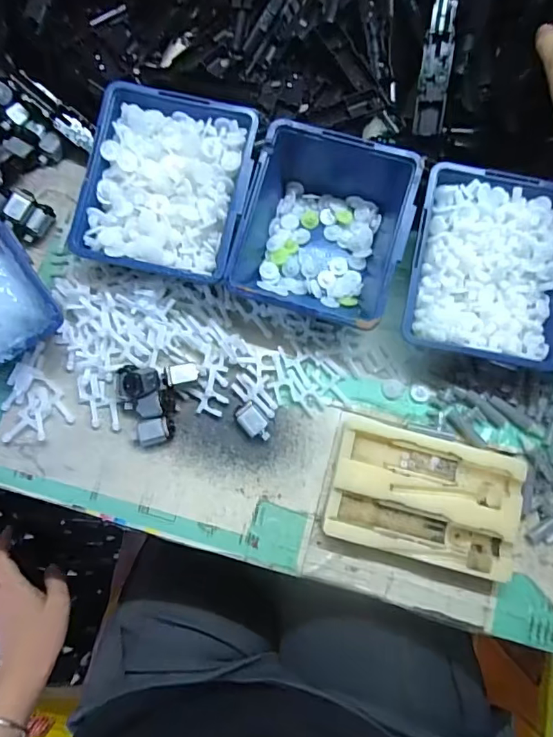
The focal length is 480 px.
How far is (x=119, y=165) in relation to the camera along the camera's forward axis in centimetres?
36.8

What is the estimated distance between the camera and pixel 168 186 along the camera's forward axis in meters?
0.37

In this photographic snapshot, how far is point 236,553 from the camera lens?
361 millimetres

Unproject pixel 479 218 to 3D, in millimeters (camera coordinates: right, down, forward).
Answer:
(155, -114, 364)

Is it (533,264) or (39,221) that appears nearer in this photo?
(533,264)

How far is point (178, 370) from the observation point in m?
0.37

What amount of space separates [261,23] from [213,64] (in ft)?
0.18

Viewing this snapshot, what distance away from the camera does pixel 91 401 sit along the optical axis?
1.241 ft

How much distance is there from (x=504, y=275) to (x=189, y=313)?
0.25 metres

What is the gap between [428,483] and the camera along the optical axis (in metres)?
0.35

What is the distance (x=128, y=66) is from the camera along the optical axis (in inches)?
17.28

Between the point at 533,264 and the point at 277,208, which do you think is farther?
the point at 277,208

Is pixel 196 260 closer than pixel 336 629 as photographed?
Yes

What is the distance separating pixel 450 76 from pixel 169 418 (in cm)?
36.0

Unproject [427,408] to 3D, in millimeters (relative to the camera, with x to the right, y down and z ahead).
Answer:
(122, 32, 386)

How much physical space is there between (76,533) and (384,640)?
1.393ft

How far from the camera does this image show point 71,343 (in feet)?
1.27

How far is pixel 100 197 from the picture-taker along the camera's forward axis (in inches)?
14.56

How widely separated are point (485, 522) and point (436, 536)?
0.04 metres

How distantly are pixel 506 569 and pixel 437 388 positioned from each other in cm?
14.1

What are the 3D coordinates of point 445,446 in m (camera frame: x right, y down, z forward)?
(0.128, 0.059, 0.360)
